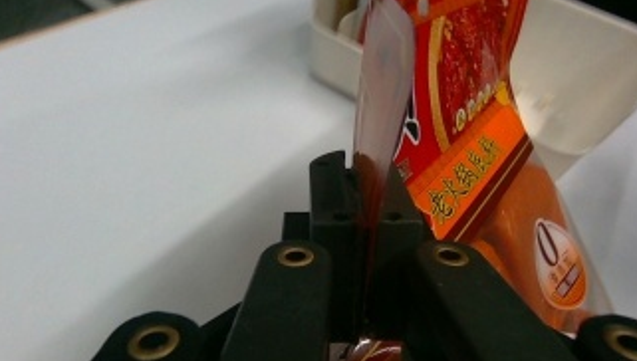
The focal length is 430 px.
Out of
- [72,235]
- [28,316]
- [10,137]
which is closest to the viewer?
[28,316]

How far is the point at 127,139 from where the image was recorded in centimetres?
28.5

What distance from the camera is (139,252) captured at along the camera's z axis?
0.23 metres

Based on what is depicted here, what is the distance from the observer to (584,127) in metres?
0.34

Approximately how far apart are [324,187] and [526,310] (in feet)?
0.15

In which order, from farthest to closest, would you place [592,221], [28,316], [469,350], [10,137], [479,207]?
[592,221] → [10,137] → [28,316] → [479,207] → [469,350]

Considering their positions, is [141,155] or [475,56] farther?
[141,155]

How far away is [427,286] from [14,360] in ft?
0.66

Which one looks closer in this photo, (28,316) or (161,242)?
(28,316)

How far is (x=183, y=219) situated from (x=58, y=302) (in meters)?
0.07

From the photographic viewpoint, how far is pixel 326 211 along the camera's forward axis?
8.6 centimetres

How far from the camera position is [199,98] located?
1.073 feet

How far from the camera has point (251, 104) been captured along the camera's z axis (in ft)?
1.09

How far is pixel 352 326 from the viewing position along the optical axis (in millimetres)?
85

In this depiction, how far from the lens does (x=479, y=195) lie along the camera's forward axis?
16.0 centimetres

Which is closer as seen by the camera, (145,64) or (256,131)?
(256,131)

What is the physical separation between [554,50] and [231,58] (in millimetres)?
273

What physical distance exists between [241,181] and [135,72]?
0.456 feet

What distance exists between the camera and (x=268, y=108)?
13.12 inches

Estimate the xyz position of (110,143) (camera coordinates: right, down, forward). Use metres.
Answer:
(-0.138, -0.024, 0.280)

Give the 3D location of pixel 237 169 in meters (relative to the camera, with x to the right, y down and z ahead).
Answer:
(-0.054, -0.007, 0.285)

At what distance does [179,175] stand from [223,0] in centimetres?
24.2

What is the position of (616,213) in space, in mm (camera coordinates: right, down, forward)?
(221, 24, 324)
